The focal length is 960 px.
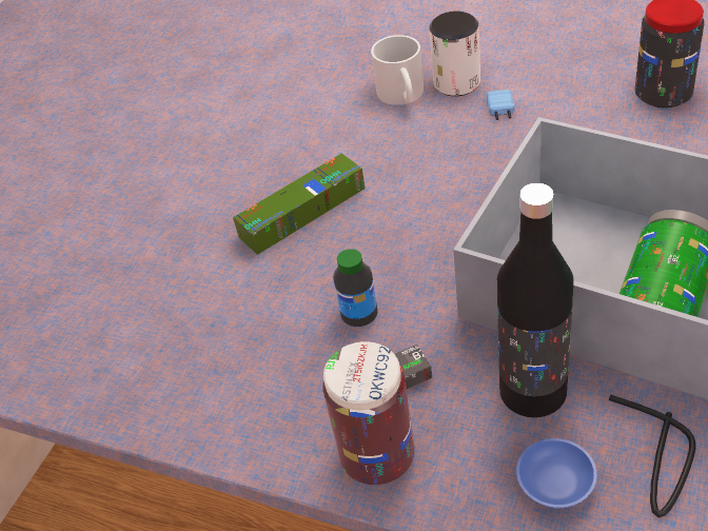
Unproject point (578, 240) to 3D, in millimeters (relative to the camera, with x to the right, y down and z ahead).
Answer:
(292, -32, 1237)

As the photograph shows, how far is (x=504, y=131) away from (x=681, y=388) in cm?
50.9

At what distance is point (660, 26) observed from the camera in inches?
51.78

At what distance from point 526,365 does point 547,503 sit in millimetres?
142

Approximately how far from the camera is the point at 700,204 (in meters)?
1.20

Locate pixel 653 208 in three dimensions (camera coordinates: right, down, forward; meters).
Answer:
(0.390, -0.075, 1.237)

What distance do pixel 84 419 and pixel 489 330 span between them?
19.42 inches

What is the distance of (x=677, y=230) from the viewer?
1.05m

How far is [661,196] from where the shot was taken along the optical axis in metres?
1.22

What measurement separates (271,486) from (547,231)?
41.3 centimetres

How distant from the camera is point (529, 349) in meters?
0.98

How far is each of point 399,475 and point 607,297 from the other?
0.959 feet

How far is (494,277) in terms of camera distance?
3.572ft

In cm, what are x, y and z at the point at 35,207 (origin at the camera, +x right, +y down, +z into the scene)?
(-47.0, -8.6, 142.5)

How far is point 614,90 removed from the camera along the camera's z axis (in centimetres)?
145.0

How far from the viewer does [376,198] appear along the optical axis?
4.416 ft

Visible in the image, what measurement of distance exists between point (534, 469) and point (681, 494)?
15.0cm

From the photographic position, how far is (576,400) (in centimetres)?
107.1
